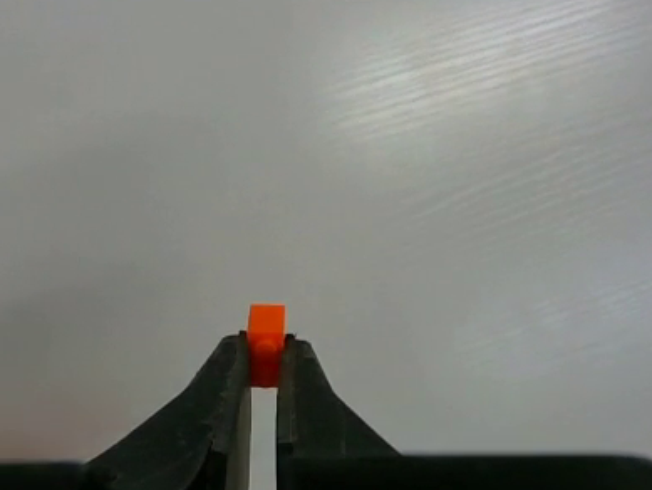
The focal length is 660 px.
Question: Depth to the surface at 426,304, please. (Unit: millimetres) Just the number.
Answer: 346

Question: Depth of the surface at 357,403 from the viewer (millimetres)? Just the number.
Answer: 351

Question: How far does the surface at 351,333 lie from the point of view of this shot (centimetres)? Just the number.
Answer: 34.4

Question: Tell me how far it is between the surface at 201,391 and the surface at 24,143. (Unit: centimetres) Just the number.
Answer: 25.4

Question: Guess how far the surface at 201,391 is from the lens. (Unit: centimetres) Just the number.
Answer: 10.6

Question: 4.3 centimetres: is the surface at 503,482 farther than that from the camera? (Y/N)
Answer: N

